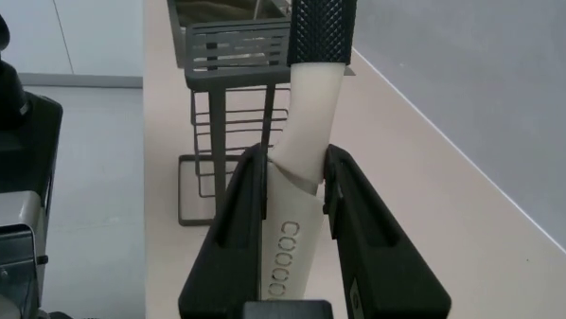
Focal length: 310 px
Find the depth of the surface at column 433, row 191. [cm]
about 43.4 cm

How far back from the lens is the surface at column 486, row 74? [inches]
about 23.0 in

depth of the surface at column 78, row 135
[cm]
about 133.4 cm

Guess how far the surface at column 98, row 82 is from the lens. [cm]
about 154.7 cm

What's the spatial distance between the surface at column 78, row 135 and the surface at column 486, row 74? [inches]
about 58.6 in

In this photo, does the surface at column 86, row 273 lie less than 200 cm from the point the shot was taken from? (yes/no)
yes

